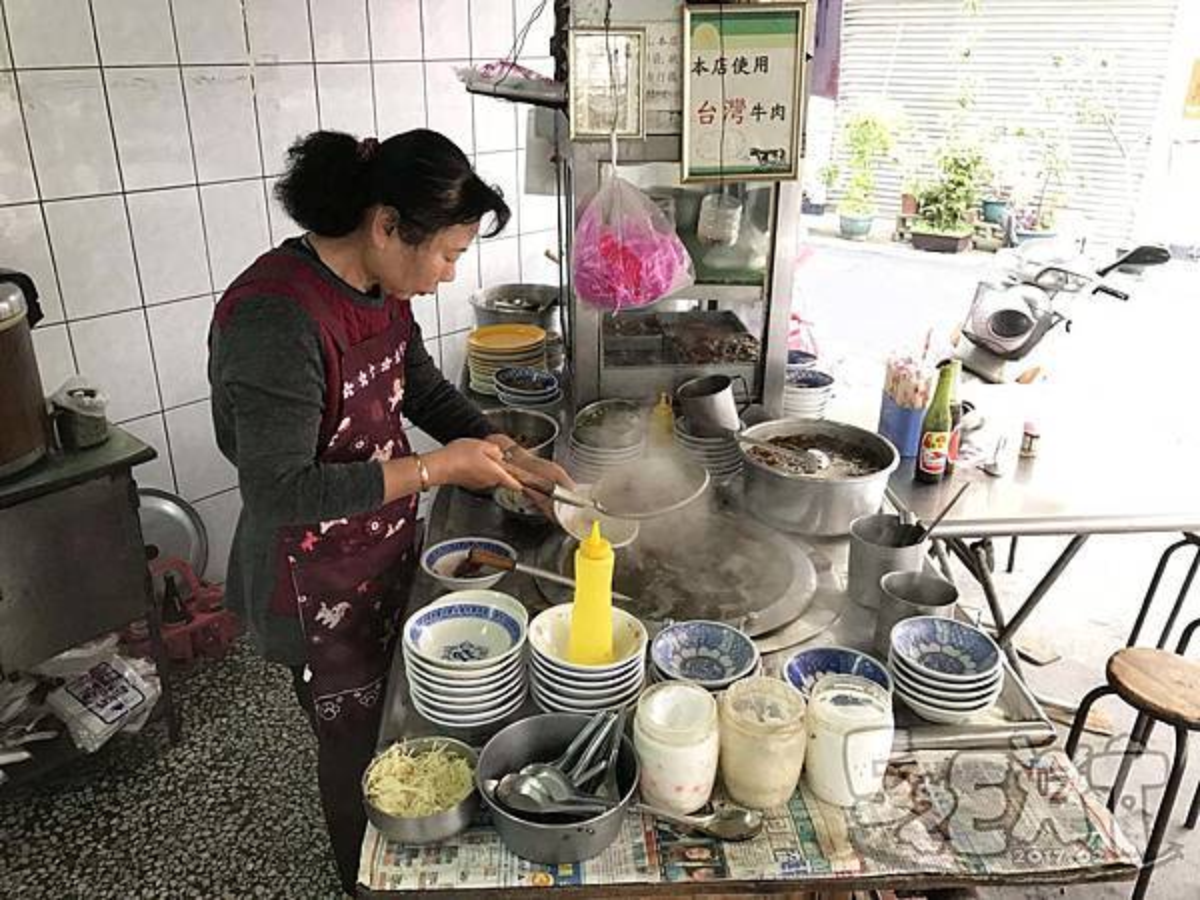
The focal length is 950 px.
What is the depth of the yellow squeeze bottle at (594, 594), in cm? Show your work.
Endpoints: (593, 522), (590, 665)
True size: about 25.5 cm
Size in pixels = sqrt((593 - 590)^2 + (665 - 522)^2) = 143 px
Depth = focal length * true size / size in pixels = 950 * 25.5 / 143 = 169.4 cm
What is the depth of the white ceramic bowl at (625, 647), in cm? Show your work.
Endpoints: (527, 634), (648, 641)
True size: about 22.9 cm
Size in pixels = sqrt((648 - 527)^2 + (641 - 634)^2) = 121 px
Depth = focal length * true size / size in pixels = 950 * 22.9 / 121 = 179.8 cm
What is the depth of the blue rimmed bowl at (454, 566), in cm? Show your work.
Endpoints: (420, 560), (516, 555)
True size: about 21.9 cm
Size in pixels = sqrt((516 - 420)^2 + (560 - 555)^2) = 96 px
Depth = focal length * true size / size in pixels = 950 * 21.9 / 96 = 216.7 cm
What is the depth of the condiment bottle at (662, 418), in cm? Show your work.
Endpoints: (663, 392), (661, 446)
True size: about 15.2 cm
Size in pixels = sqrt((663 - 661)^2 + (446 - 392)^2) = 54 px
Depth = focal length * true size / size in pixels = 950 * 15.2 / 54 = 267.4 cm
